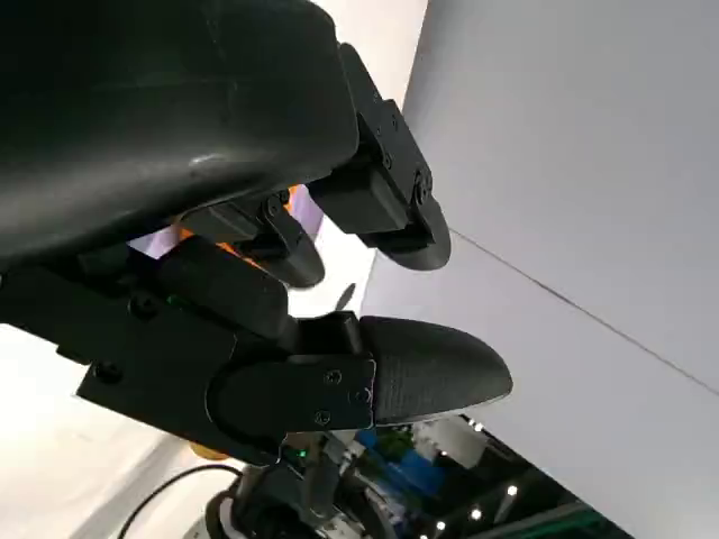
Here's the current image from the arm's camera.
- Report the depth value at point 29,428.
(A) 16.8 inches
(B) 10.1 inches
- B
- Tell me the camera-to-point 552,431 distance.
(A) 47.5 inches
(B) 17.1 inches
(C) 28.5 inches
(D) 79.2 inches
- C
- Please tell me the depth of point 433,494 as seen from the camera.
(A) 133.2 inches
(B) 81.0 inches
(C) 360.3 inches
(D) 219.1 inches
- A
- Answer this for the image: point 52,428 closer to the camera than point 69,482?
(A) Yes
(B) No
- A
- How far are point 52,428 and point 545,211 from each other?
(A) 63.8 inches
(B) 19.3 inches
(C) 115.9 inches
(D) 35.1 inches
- B
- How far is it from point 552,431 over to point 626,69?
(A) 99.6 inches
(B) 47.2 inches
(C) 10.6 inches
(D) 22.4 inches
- D
